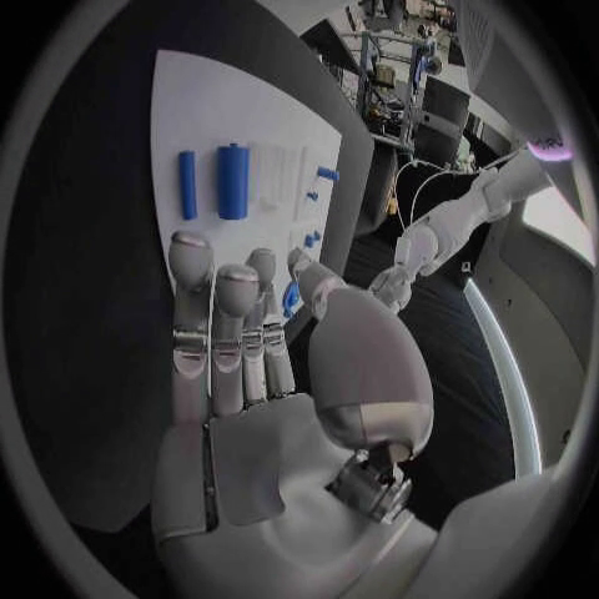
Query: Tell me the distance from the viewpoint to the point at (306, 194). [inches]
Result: About 11.4 in.
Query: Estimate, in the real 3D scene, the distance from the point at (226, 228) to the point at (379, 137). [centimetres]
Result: About 130.5 cm.
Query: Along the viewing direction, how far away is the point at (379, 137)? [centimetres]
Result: About 89.3 cm.
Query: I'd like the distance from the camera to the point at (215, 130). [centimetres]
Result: About 12.1 cm.
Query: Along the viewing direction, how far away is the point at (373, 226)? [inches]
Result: About 53.0 in.
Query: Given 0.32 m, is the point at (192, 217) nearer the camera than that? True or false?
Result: True.
